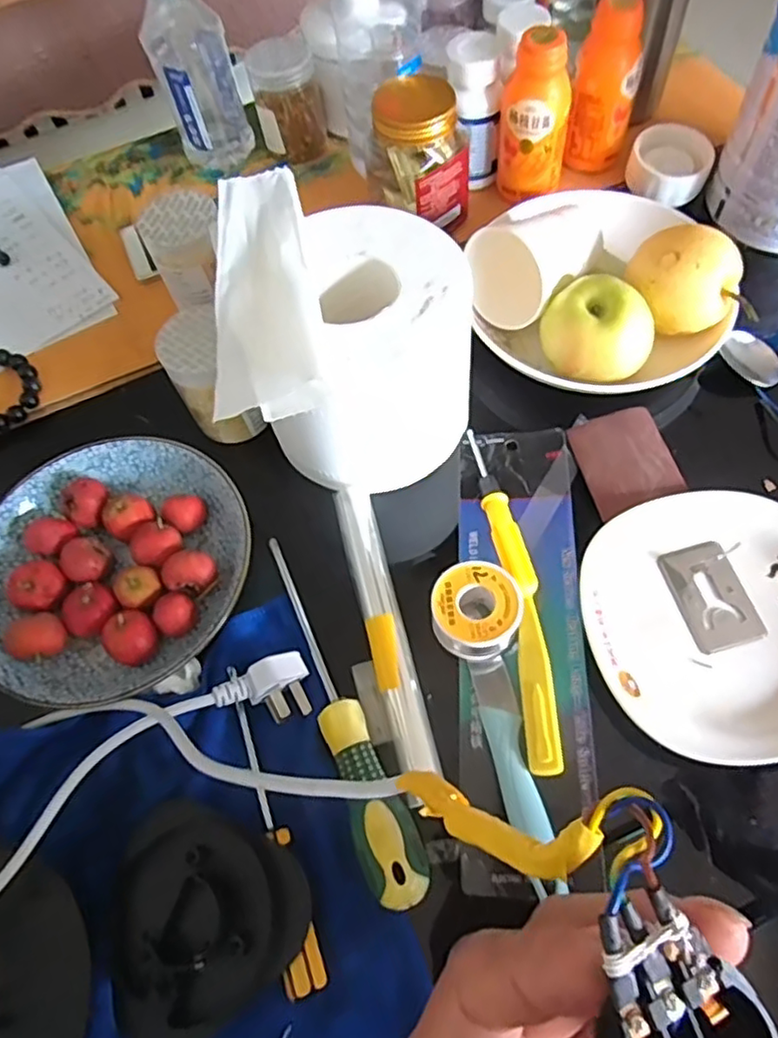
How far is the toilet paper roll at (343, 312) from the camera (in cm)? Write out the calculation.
Endpoints: (341, 207), (341, 490)
Real size ≈ 19.1 cm
Size in the image = 490 - 207 = 283 px
Focal length ≈ 640 px
Depth = focal length · real size / size in the image = 640 · 19.1 / 283 = 43.2 cm
